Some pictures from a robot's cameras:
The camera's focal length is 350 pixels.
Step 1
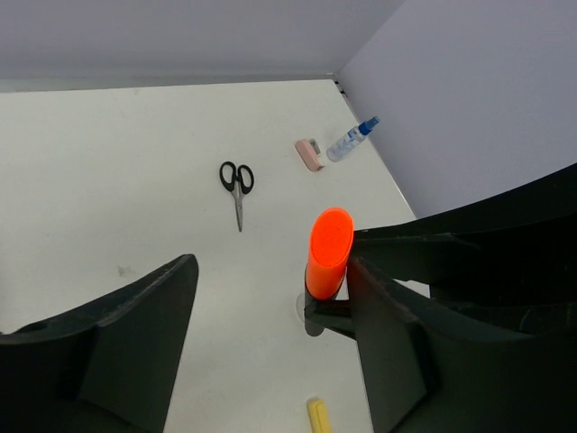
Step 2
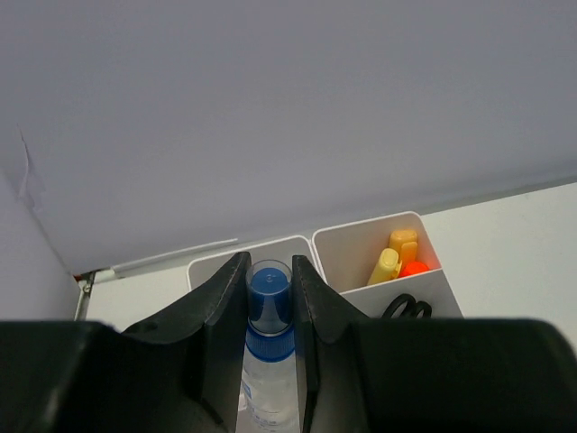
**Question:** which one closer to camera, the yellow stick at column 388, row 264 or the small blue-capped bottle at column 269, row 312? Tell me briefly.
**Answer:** Pretty sure it's the small blue-capped bottle.

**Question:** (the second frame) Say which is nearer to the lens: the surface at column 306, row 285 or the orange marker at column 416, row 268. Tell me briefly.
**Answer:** The nearer one is the surface at column 306, row 285.

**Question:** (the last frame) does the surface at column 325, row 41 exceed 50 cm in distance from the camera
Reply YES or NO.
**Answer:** NO

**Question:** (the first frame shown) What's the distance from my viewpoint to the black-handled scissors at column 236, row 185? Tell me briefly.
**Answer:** Somewhere near 55.4 cm.

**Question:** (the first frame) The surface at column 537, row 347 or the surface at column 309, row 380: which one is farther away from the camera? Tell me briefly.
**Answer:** The surface at column 309, row 380 is further away.

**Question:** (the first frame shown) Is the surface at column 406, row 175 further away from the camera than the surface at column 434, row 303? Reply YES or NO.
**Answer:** YES

